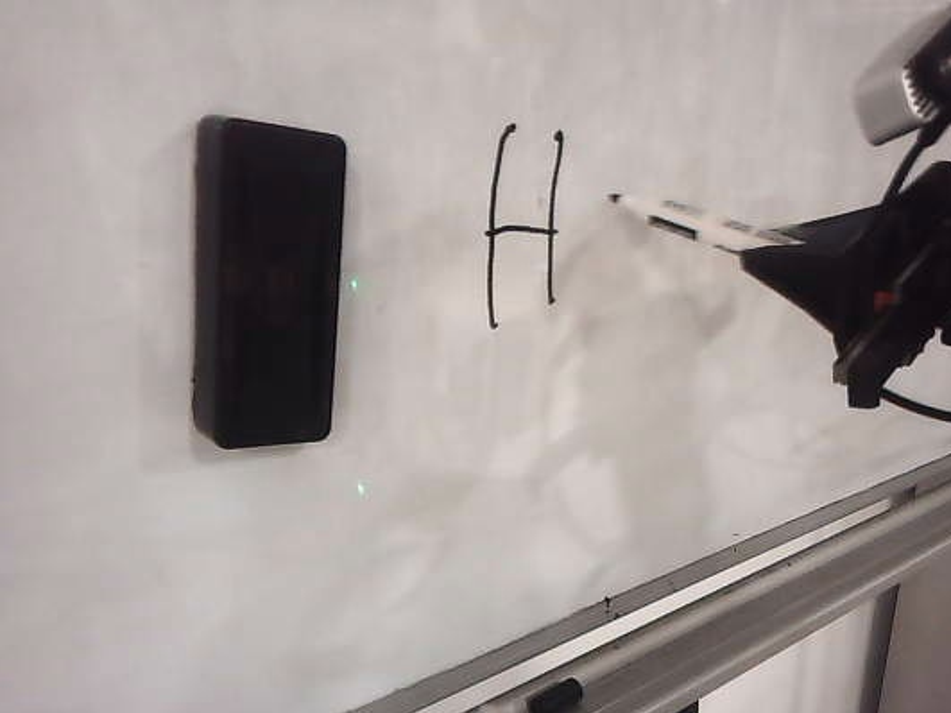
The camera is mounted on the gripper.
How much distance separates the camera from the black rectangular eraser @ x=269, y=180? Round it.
31 cm
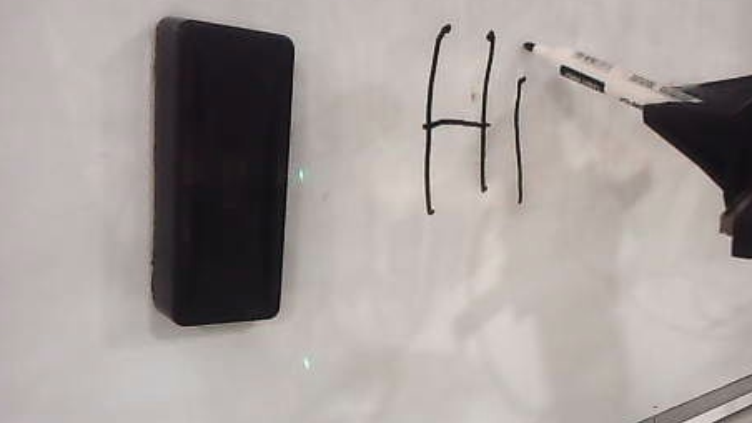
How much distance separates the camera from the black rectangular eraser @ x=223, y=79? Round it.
31 cm
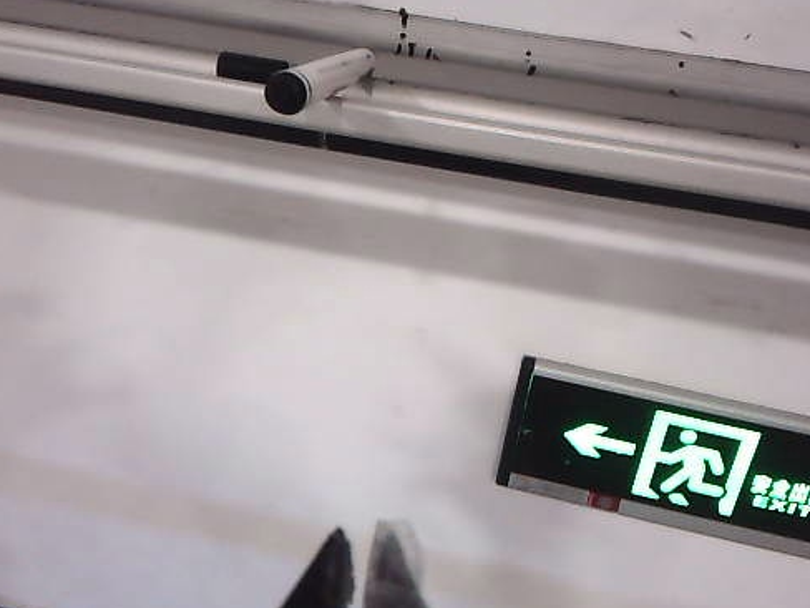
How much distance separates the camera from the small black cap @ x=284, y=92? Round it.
27 cm
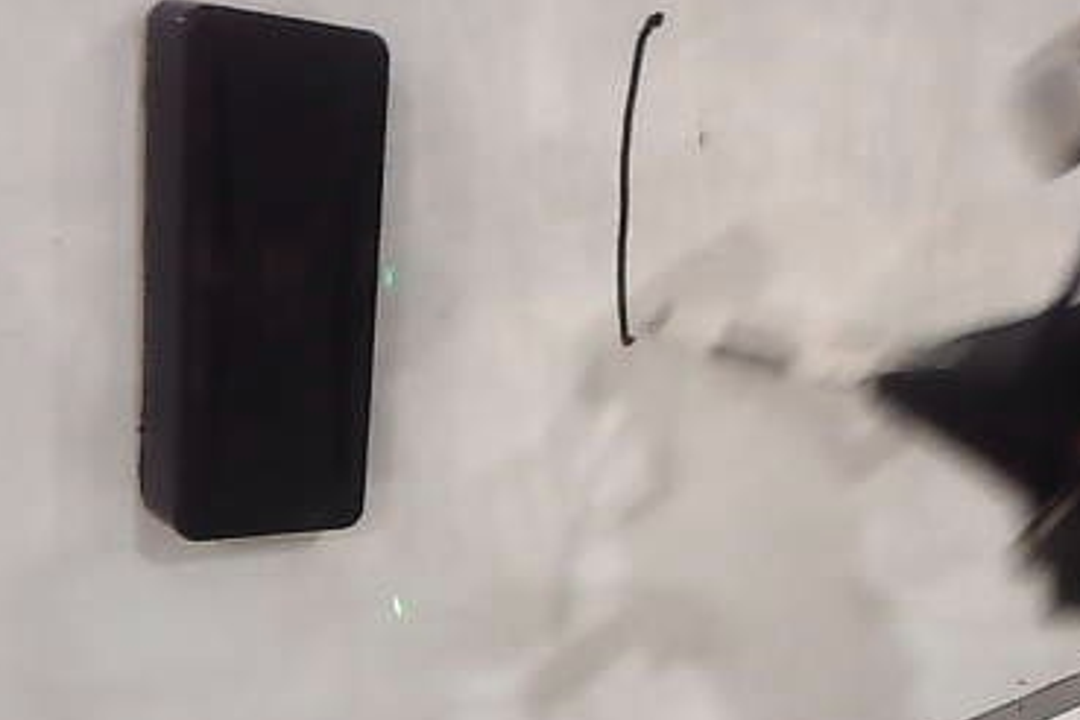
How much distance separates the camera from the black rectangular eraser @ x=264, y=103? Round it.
31 cm
